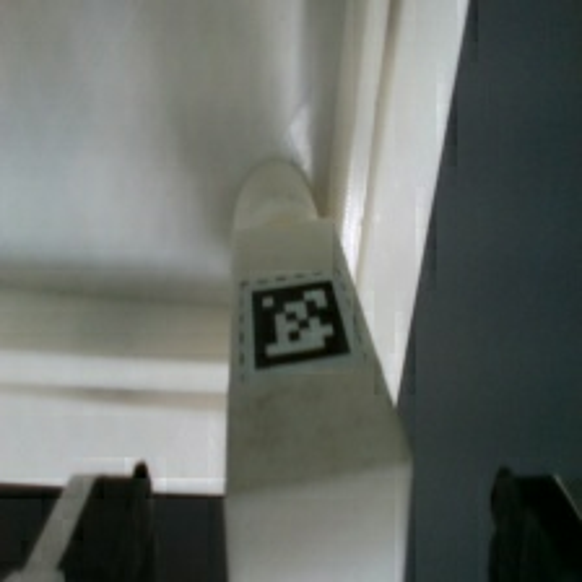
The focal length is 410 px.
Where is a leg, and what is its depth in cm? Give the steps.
Position in the image: (318, 391)
Opposite edges: (229, 371), (380, 371)
Size in pixels = 380 - 229 = 151 px
True size: about 3.1 cm
Distance from the camera = focal length * true size / size in pixels = 410 * 3.1 / 151 = 8.4 cm
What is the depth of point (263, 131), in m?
0.153
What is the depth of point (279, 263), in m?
0.111
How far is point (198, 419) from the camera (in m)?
0.149
